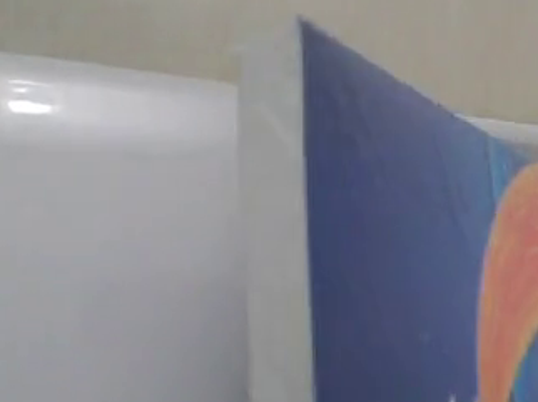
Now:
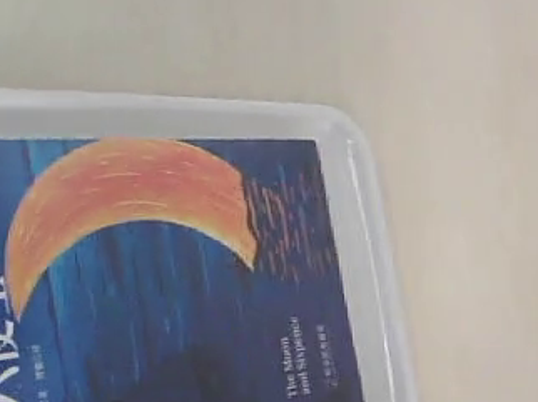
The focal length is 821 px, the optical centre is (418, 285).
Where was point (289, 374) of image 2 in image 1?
out of view
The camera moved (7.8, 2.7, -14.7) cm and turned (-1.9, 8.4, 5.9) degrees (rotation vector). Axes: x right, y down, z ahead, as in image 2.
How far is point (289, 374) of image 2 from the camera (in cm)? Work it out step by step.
Match in image 1: out of view, so can't triangulate
Depth ≈ 40.4 cm
